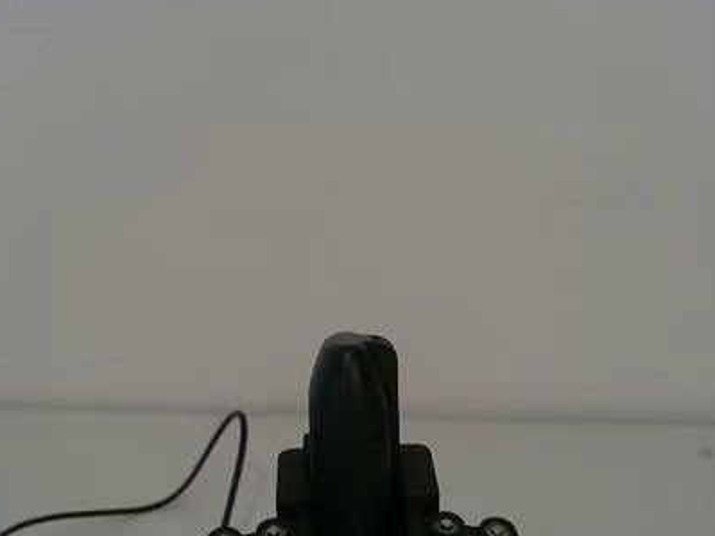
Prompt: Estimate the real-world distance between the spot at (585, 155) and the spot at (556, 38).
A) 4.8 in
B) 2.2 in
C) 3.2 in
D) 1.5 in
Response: C

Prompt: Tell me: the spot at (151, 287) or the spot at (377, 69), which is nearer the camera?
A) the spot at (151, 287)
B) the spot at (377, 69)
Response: B

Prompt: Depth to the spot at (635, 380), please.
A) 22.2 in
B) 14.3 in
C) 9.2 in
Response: A

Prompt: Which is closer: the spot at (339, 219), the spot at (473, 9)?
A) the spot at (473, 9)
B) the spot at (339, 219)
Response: A

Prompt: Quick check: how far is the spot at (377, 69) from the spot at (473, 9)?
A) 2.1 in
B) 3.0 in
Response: B

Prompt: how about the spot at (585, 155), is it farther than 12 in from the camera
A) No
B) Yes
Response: B

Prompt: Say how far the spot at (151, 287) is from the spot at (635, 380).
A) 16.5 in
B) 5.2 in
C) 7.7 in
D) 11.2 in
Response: A

